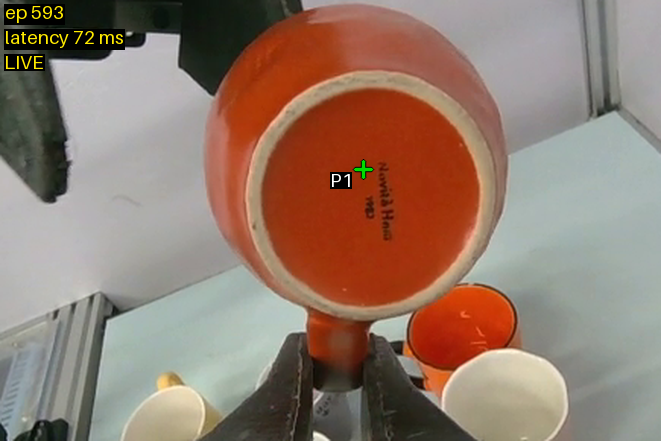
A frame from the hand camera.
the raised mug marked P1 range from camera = 89 mm.
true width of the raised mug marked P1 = 48 mm.
